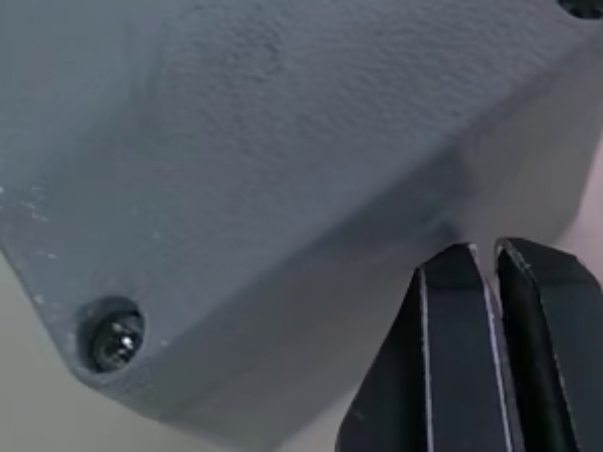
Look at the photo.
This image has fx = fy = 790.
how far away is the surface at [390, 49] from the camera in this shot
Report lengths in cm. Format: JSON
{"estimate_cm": 8.5}

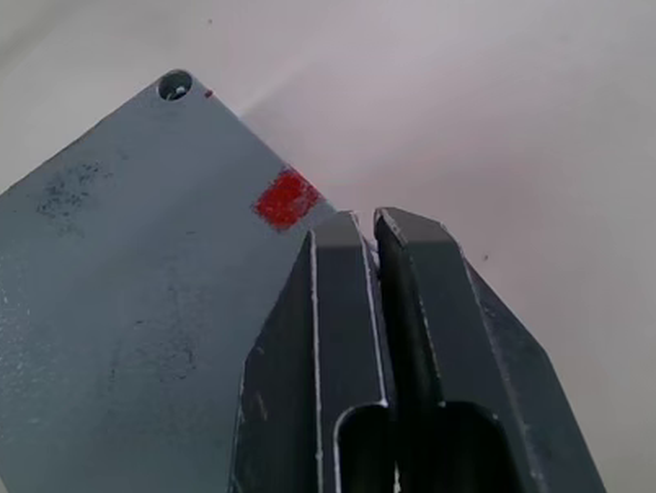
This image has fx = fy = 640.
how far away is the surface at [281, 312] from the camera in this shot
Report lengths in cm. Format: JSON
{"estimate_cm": 8.5}

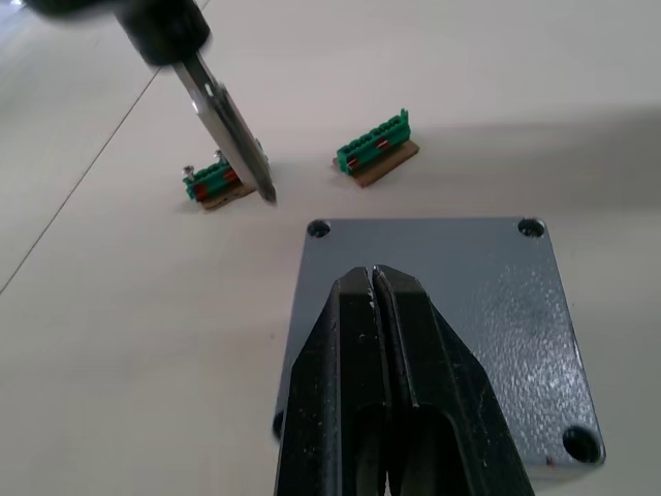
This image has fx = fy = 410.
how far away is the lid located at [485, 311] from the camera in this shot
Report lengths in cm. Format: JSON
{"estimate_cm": 10.8}

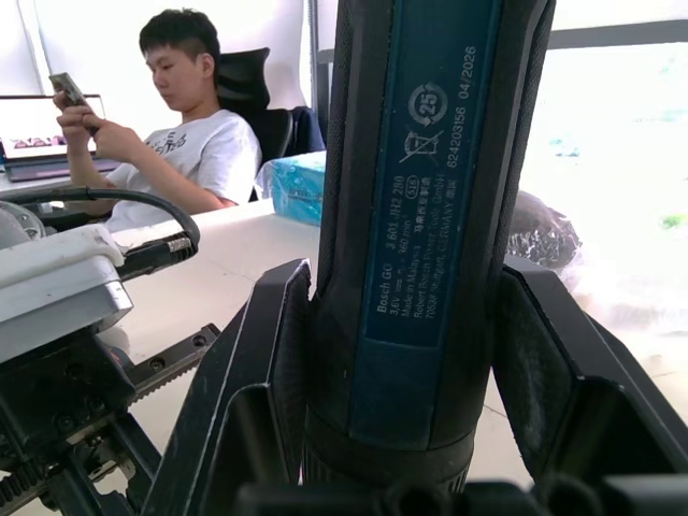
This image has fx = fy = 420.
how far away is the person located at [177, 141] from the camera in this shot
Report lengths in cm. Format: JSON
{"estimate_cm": 102.8}

